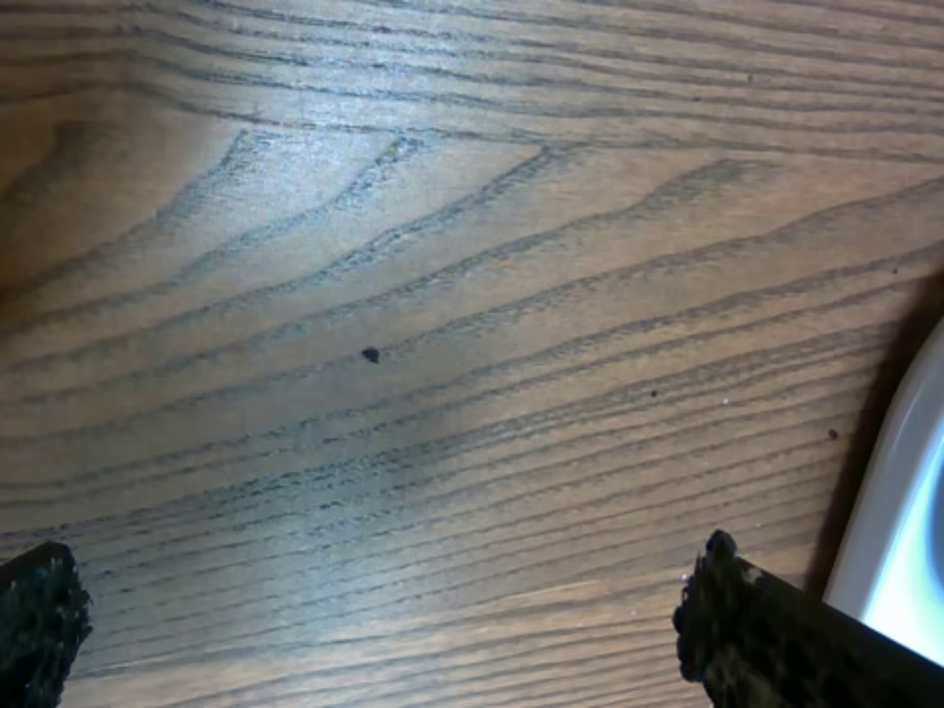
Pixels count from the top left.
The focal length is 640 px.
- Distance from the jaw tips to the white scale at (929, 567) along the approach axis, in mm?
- It's 80 millimeters.
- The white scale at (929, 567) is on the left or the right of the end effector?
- From what I can see, right.
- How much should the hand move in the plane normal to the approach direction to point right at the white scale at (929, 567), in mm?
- The gripper should go 170 millimeters right and 76 millimeters down.
